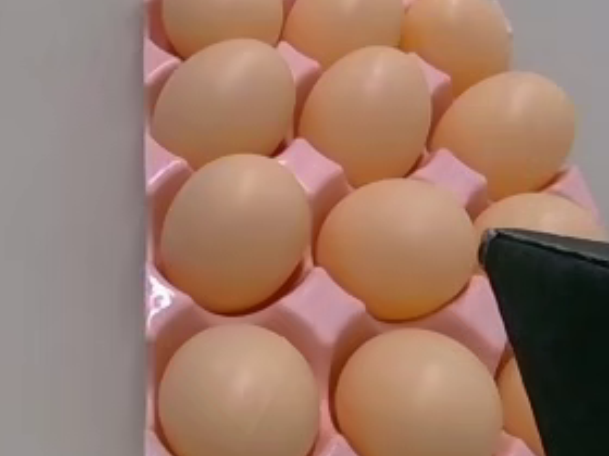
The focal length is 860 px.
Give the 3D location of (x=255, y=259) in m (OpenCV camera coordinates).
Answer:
(-0.013, 0.008, 0.230)

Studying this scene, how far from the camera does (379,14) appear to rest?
0.304 meters

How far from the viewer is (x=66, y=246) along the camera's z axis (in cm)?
26.1

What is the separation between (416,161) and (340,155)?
2.9 cm

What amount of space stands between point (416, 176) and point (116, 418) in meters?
0.115

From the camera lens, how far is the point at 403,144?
27.2 centimetres

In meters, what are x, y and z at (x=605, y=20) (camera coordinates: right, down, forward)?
(0.133, -0.094, 0.408)

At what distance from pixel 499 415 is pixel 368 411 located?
0.031 metres

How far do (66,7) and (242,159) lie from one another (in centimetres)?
13.8

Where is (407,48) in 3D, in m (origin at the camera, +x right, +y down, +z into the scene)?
(0.035, -0.063, 0.311)

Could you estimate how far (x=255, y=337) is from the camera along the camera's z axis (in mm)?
213

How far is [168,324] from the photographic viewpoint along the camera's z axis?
21.9cm

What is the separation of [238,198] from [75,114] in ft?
0.319

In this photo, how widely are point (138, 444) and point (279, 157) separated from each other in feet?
0.307

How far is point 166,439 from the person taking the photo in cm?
20.7

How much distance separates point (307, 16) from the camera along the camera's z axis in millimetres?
301

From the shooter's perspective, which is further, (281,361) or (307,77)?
(307,77)

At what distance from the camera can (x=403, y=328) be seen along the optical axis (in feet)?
0.789

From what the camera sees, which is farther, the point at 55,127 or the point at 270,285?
the point at 55,127

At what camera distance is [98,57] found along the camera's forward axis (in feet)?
1.048

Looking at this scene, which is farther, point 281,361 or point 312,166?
point 312,166
